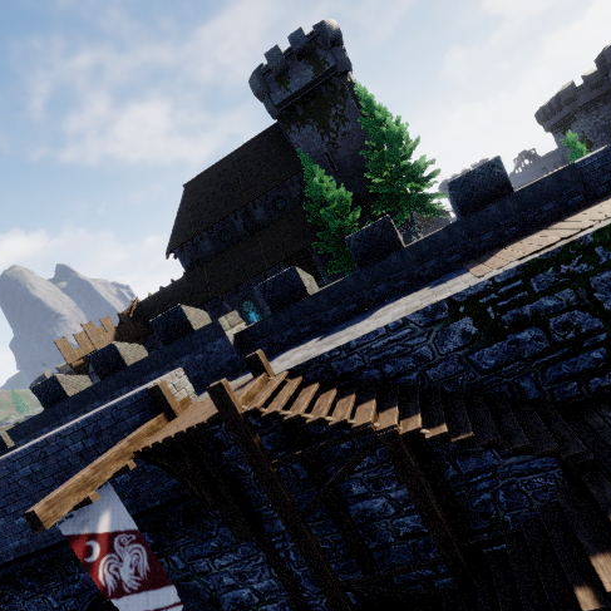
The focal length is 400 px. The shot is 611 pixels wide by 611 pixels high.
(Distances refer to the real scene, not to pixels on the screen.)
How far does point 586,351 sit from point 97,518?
8838 millimetres

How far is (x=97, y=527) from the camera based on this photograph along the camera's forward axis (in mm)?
6482

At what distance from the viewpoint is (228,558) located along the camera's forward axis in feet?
32.0

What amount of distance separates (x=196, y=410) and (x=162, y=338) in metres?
6.01

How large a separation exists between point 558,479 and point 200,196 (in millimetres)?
38037

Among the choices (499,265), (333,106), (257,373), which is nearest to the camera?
(499,265)

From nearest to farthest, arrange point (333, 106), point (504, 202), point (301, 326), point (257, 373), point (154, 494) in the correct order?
1. point (257, 373)
2. point (154, 494)
3. point (504, 202)
4. point (301, 326)
5. point (333, 106)

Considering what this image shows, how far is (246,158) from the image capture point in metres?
38.2

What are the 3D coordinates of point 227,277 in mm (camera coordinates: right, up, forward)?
(-6690, 2326, 35437)

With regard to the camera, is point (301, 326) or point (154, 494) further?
point (301, 326)

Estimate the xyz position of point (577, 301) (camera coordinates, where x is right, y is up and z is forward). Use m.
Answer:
(4.72, 0.06, 6.77)

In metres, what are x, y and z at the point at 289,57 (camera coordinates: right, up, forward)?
(-1.20, 19.55, 33.18)

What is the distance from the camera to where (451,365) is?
7.50 meters

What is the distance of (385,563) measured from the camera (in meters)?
8.65

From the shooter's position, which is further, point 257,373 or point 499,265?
point 257,373

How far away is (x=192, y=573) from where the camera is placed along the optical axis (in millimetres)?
10136

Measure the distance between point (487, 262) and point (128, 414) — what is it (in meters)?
8.55

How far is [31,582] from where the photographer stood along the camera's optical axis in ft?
37.7

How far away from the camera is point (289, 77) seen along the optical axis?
1316 inches

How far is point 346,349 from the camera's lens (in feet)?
26.1

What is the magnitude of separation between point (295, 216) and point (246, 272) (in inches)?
247

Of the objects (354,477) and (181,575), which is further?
(181,575)

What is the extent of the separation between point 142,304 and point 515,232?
119 feet
